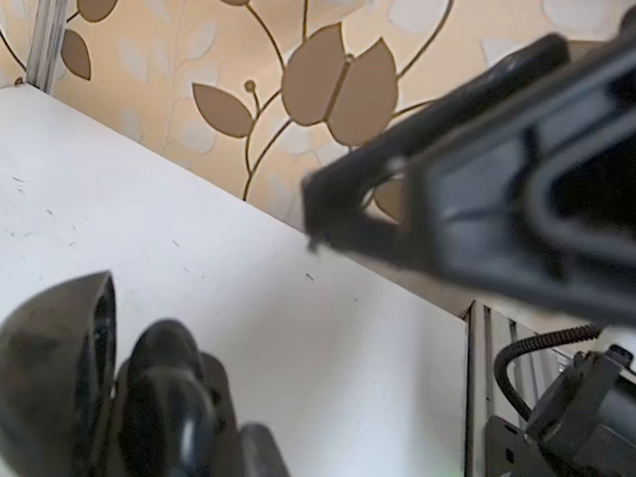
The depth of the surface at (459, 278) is 78 mm.
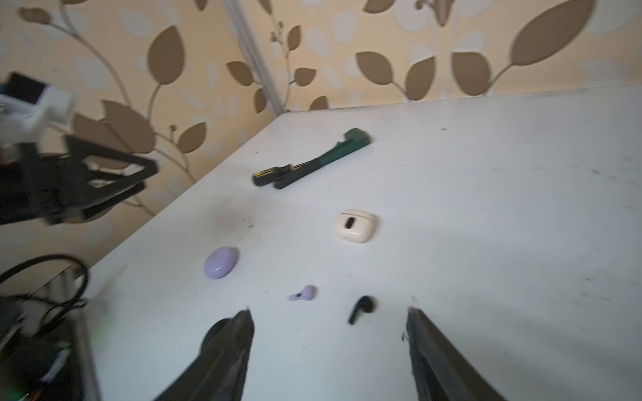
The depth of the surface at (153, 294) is 369 mm.
